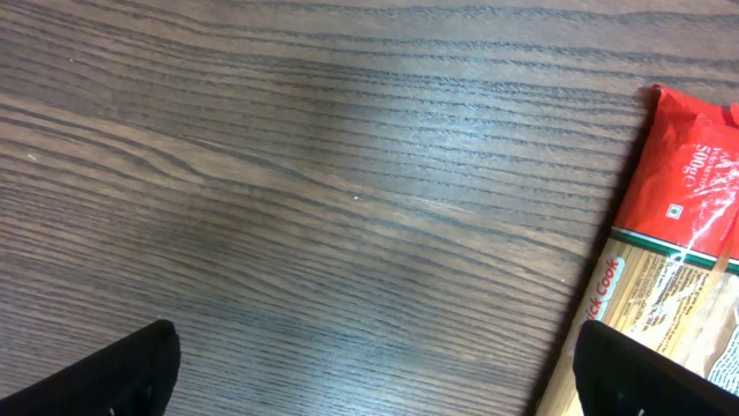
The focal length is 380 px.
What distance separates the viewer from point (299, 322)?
18.2 cm

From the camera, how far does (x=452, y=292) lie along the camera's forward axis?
0.597 feet

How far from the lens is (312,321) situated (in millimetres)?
182

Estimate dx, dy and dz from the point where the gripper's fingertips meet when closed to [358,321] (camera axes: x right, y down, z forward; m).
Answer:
(-0.006, 0.021, 0.087)

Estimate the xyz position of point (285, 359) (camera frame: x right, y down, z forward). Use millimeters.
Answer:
(-43, 74, 185)

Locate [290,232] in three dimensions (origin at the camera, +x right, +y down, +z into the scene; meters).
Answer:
(-0.038, 0.011, 0.175)

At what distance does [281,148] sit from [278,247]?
0.151ft

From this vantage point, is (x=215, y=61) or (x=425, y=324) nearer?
(x=215, y=61)

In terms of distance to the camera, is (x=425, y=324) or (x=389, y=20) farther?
(x=425, y=324)

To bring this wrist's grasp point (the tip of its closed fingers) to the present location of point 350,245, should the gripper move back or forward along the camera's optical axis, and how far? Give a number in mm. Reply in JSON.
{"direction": "forward", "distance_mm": 82}

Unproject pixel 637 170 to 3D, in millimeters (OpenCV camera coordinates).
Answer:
(123, -18, 172)

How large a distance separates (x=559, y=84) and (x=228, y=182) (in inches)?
6.18

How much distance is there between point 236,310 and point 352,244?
0.065 m

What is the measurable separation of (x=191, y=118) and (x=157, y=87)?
0.019 m

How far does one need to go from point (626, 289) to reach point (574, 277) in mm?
22

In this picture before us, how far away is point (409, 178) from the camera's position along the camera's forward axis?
173 millimetres

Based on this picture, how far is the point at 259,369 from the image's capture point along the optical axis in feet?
0.607

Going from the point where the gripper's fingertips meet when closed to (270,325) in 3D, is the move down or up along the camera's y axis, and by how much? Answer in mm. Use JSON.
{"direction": "down", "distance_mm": 22}

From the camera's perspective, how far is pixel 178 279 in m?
0.177

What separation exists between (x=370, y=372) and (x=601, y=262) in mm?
124

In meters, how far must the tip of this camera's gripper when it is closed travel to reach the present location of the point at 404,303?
0.089

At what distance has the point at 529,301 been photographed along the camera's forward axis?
18.4 centimetres

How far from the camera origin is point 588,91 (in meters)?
0.170

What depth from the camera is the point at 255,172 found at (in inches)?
6.71
